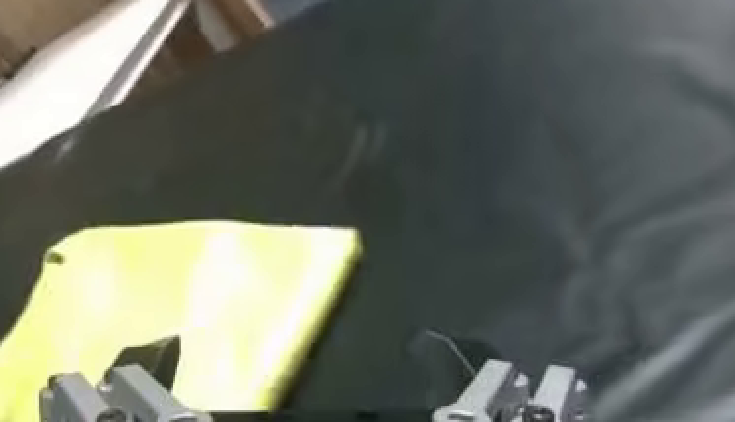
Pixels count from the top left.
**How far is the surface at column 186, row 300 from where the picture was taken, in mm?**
About 348 millimeters from the camera.

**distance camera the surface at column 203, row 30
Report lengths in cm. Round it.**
129 centimeters or so.

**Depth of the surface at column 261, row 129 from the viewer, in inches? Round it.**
I'd say 20 inches.

